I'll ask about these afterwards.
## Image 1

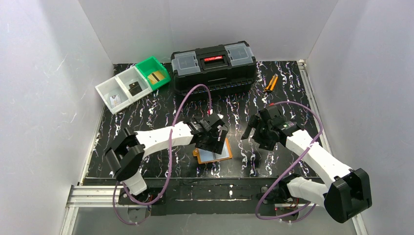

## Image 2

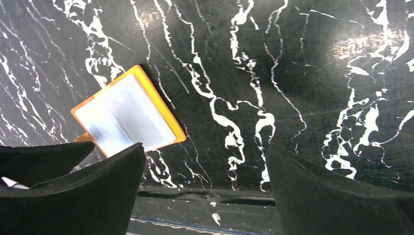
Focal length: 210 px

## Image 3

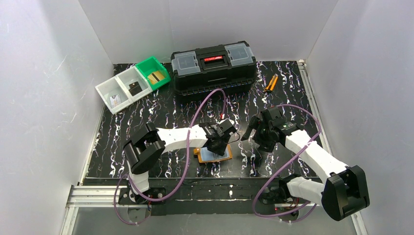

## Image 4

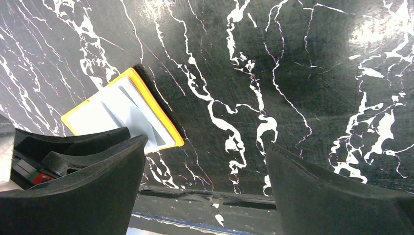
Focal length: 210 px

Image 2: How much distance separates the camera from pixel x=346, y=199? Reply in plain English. Pixel x=346, y=199 sits about 6.3 cm away.
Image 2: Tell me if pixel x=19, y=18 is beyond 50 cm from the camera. no
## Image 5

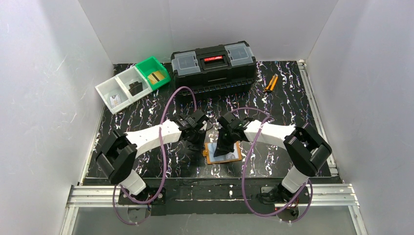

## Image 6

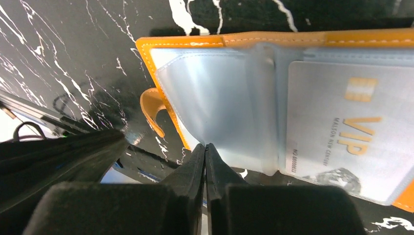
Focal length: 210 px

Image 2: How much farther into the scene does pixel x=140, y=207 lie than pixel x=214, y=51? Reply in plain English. I'd say 21.5 cm.
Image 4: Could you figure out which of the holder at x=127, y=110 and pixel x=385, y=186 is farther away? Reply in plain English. The holder at x=127, y=110 is further.
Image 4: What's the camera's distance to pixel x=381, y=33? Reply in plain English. Looks like 12.9 cm.
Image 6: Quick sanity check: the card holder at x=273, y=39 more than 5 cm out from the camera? yes
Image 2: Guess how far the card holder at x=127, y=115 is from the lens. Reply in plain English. The card holder at x=127, y=115 sits about 26.7 cm away.
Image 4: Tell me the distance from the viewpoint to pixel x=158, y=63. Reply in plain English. About 20.9 cm.
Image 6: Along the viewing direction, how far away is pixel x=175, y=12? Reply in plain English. 10.7 cm from the camera.
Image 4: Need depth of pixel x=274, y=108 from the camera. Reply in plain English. 18.5 cm.
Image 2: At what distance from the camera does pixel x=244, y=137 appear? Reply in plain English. About 23.4 cm from the camera.
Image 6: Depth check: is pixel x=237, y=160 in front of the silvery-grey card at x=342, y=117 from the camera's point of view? no
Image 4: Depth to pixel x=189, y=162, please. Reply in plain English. Close to 27.5 cm.
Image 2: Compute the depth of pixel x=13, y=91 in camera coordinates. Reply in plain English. 36.1 cm or so.
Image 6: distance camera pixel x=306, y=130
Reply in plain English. Looks like 10.7 cm.
